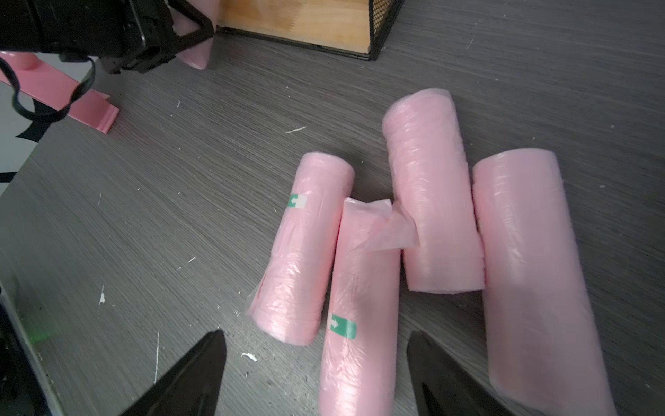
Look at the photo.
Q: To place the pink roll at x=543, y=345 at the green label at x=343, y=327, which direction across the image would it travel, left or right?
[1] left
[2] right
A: 1
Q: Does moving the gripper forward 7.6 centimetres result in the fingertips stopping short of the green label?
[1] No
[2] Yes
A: 1
